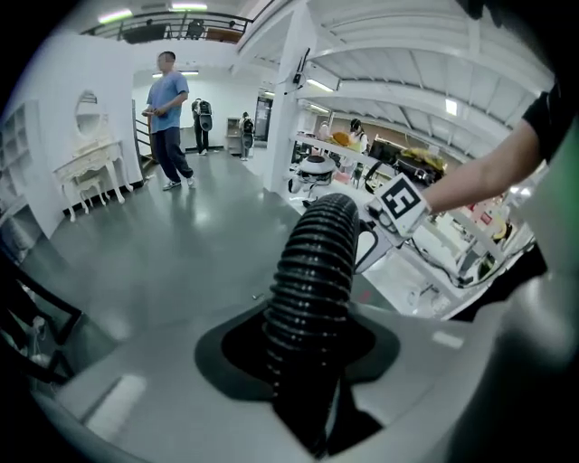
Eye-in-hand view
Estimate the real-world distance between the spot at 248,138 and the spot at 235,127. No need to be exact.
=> About 0.7m
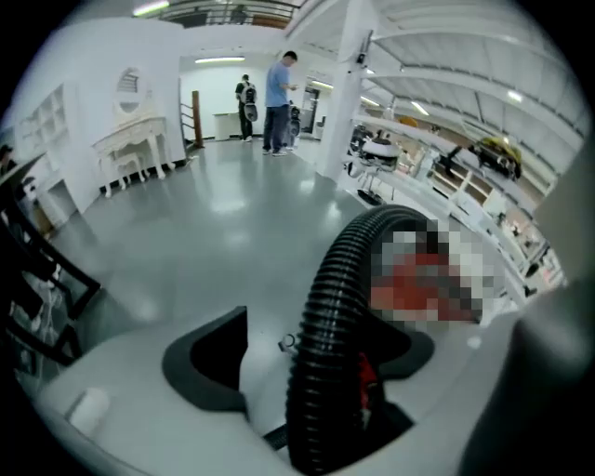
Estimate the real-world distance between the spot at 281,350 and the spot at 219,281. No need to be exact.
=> About 0.4m
